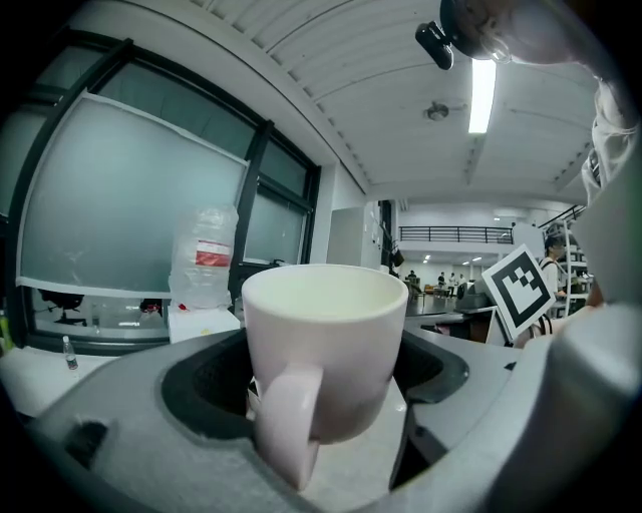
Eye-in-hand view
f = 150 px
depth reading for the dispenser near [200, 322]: 47.1 cm
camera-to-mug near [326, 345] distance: 5.7 cm
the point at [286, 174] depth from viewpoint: 165.2 cm
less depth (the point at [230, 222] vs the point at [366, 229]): the point at [230, 222]
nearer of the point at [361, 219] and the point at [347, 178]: the point at [361, 219]
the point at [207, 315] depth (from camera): 53.7 cm
